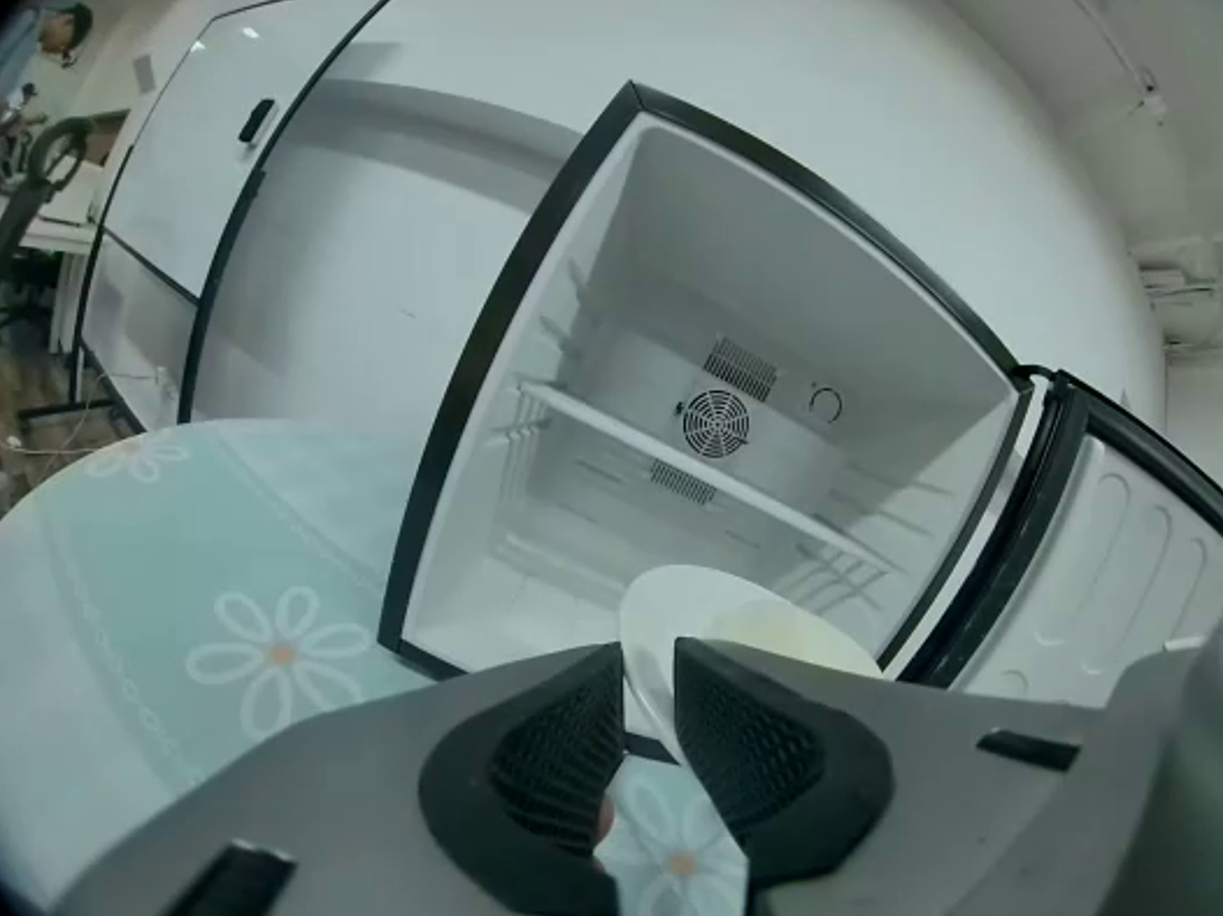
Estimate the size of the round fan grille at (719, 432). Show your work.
True span ≈ 8.3 cm
Edge pixels: (700, 393), (731, 455)
Span in pixels = √((731 - 700)² + (455 - 393)²) = 69 px
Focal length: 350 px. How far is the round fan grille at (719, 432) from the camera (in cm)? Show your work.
Depth = focal length × true span / span in pixels = 350 × 8.3 / 69 = 42.1 cm
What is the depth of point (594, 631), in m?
0.334
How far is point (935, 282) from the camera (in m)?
0.199
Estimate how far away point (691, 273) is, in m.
0.340
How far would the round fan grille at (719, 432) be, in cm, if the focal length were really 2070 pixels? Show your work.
Depth = focal length × true span / span in pixels = 2070 × 8.3 / 69 = 249.0 cm
